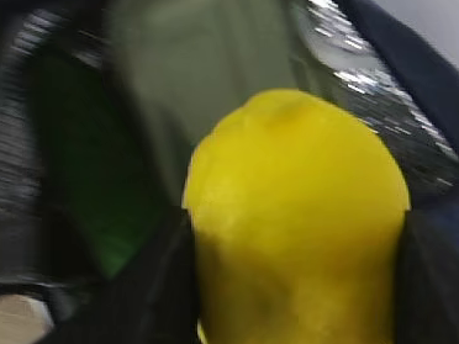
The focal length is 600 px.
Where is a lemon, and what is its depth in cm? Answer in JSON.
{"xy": [296, 245], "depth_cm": 10.2}
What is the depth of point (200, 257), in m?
0.107
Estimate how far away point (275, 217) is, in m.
0.103
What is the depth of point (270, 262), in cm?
10.2
